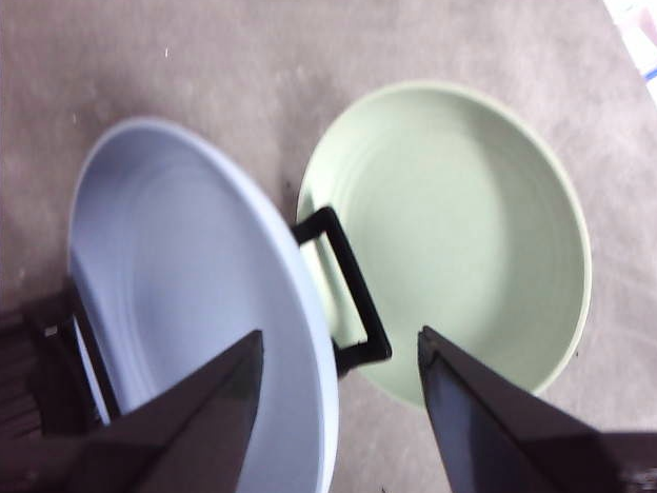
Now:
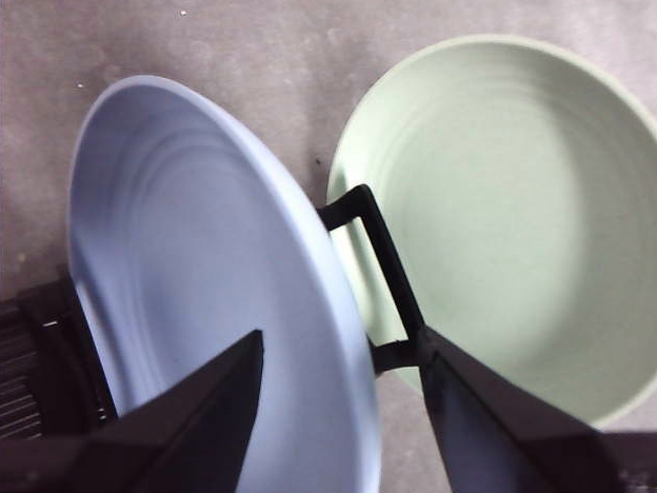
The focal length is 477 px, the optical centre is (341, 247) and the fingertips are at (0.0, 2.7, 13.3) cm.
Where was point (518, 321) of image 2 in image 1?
[459, 320]
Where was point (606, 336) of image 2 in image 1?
[528, 329]
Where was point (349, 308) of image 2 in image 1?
[319, 314]
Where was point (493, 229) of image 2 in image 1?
[437, 242]
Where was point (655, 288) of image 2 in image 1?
[562, 287]
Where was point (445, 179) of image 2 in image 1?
[398, 201]
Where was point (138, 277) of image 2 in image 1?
[130, 289]
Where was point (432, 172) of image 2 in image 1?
[386, 194]
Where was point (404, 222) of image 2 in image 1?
[364, 238]
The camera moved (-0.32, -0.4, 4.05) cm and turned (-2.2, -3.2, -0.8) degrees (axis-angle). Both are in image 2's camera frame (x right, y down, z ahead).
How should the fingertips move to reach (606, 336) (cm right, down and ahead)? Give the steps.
Match in image 1: (528, 329)
Lens distortion: small
With the camera's turn undone = (528, 329) rotated by (2.2, 3.2, 0.8) degrees = (557, 315)
Parallax in x = 557 - 606 = -49 px
Pixels from centre = 557 - 341 = 216 px
Depth = (focal length * move right - pixels from centre * move ahead) / parallax = (477 * (-0.32) - 216 * 4.05) / (-49) = (-152.64 - 874.8) / (-49) = -1027.44 / (-49) = 21.0 cm
Right of the camera = (x - centre x) * depth / focal length = (606 - 341) * 21.0 / 477 = 11.7 cm
Down from the camera = (y - centre y) * depth / focal length = (336 - 247) * 21.0 / 477 = 3.9 cm
Offset = (right, down, depth) - fingertips = (11.7, 3.9, 21.0) - (0.0, 2.7, 13.3) = (11.7, 1.2, 7.7) cm
Would closing now pinch that exact spot? no
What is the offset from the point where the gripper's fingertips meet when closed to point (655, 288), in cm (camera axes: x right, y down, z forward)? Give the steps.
Match in image 1: (562, 287)
Lens distortion: small
With the camera's turn undone = (562, 287) rotated by (2.2, 3.2, 0.8) degrees = (594, 273)
Parallax in x = 594 - 655 = -61 px
Pixels from centre = 594 - 341 = 253 px
Depth = (focal length * move right - pixels from centre * move ahead) / parallax = (477 * (-0.32) - 253 * 4.05) / (-61) = (-152.64 - 1024.65) / (-61) = -1177.29 / (-61) = 19.3 cm
Right of the camera = (x - centre x) * depth / focal length = (655 - 341) * 19.3 / 477 = 12.7 cm
Down from the camera = (y - centre y) * depth / focal length = (288 - 247) * 19.3 / 477 = 1.7 cm
Offset = (right, down, depth) - fingertips = (12.7, 1.7, 19.3) - (0.0, 2.7, 13.3) = (12.7, -1.0, 6.0) cm
Would closing now pinch that exact spot? no
